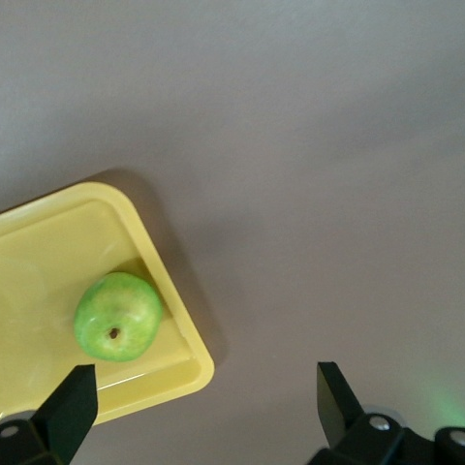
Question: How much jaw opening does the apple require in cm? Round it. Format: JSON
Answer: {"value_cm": 7}

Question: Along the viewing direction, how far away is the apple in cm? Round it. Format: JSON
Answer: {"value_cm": 33}

